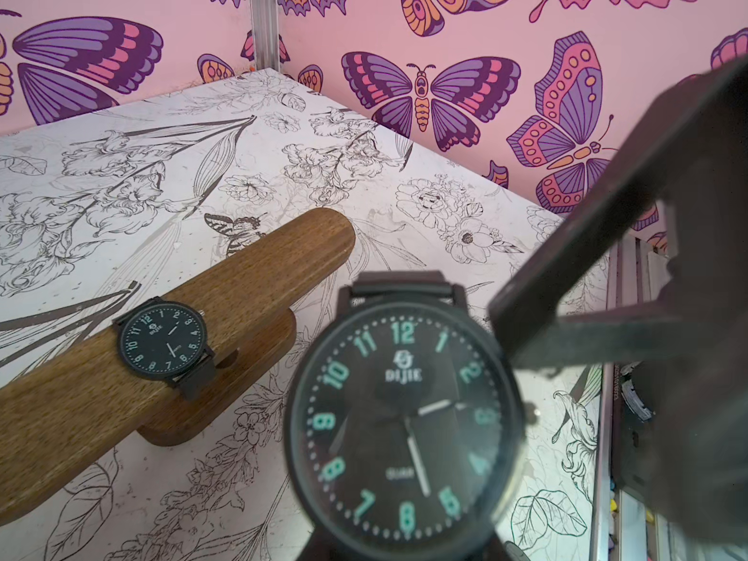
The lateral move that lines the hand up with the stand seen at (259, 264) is ten centimetres left.
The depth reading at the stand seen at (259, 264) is twenty-three centimetres.
